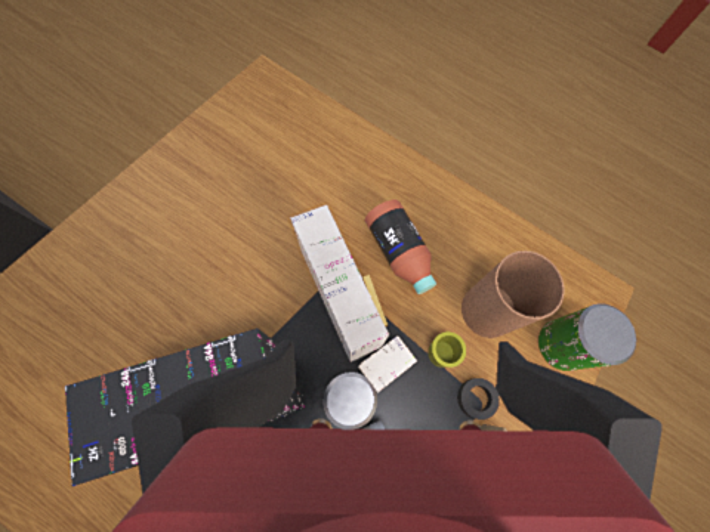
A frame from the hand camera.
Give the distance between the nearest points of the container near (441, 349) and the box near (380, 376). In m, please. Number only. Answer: 0.02
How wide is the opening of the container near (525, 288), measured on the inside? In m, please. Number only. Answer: 0.08
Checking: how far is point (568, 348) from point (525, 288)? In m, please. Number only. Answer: 0.09
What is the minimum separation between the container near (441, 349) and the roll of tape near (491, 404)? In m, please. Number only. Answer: 0.03
